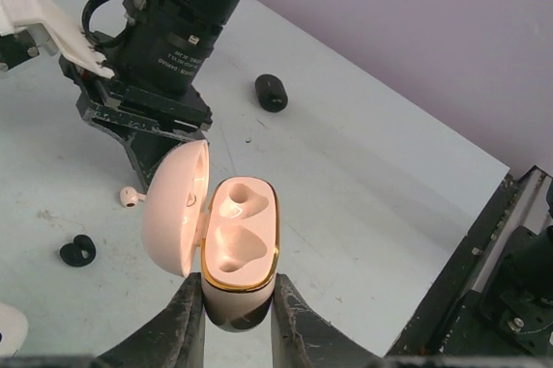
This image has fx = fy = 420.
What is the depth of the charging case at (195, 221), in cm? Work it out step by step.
Real size ≈ 4.2 cm
Edges: (148, 189), (274, 275)
Size in the image = √((274 − 148)² + (275 − 189)²) = 153 px
Distance = focal length × real size ÷ size in the image = 420 × 4.2 ÷ 153 = 11.5 cm
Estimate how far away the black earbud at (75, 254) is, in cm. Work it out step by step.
Real size ≈ 2.4 cm
Edges: (66, 262), (93, 242)
Size in the image = √((93 − 66)² + (262 − 242)²) = 34 px
Distance = focal length × real size ÷ size in the image = 420 × 2.4 ÷ 34 = 29.6 cm
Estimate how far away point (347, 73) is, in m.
0.691
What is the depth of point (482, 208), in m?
0.544
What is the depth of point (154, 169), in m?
0.342
